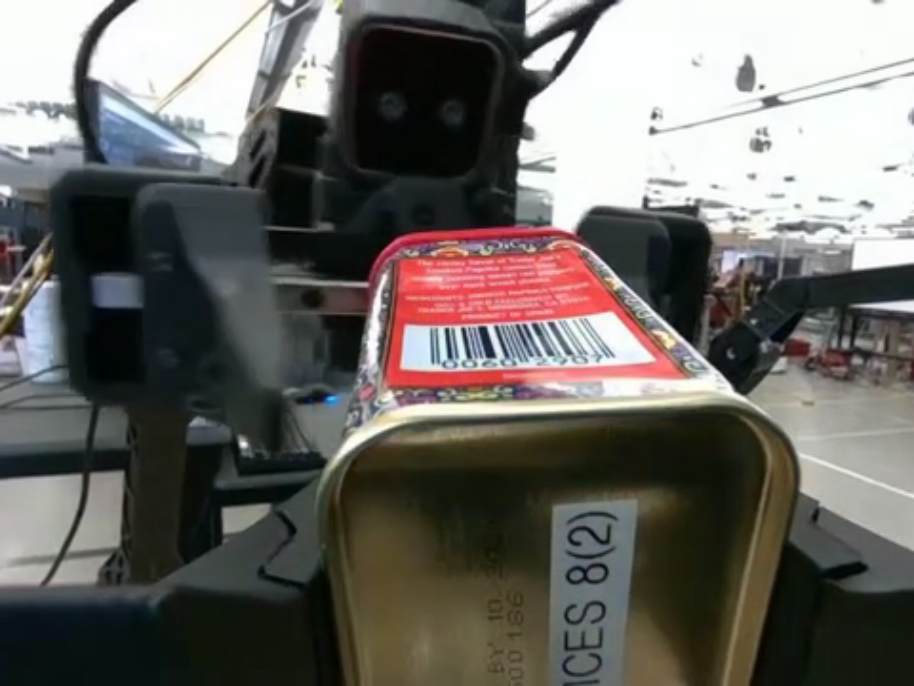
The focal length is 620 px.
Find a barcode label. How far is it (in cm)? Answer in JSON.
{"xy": [581, 342], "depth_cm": 7.4}
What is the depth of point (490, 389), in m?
0.065
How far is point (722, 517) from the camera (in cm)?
6.5
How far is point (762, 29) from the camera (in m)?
4.587
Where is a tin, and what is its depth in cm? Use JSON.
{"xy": [555, 498], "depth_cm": 6.4}
